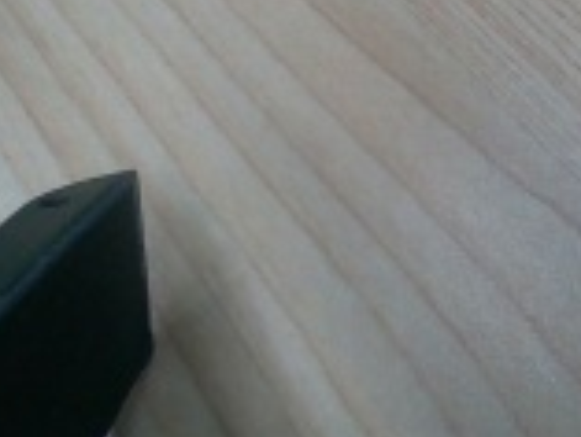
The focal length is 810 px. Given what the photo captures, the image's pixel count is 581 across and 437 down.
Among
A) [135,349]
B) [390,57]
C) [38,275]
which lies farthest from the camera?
[390,57]

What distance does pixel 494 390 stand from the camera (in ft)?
0.32

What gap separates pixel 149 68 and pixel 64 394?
0.06m

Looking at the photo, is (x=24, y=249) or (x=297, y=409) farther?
(x=297, y=409)

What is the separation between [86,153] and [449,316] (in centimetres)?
5.6

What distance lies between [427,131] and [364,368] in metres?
0.04

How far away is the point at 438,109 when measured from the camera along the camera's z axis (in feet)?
0.38

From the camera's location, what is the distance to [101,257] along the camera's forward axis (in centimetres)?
8.1

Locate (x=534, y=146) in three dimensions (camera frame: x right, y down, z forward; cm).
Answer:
(3.5, -1.0, 11.1)

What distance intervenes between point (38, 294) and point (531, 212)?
0.07 metres

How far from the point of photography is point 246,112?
0.388ft

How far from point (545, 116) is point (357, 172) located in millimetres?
29

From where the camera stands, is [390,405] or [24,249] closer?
[24,249]

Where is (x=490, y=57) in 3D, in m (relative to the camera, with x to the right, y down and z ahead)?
(0.030, -0.024, 0.118)

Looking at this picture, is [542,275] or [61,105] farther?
[61,105]

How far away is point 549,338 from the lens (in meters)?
0.10

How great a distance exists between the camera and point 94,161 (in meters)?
0.12

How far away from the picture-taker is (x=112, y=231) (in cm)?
8.3

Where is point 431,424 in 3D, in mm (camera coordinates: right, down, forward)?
(17, 25, 96)

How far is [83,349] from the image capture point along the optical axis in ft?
0.26

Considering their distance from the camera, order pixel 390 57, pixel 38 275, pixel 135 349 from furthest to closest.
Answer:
pixel 390 57
pixel 135 349
pixel 38 275

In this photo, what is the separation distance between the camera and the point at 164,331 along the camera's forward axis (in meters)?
0.11

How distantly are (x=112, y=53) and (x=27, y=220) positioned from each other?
52 mm
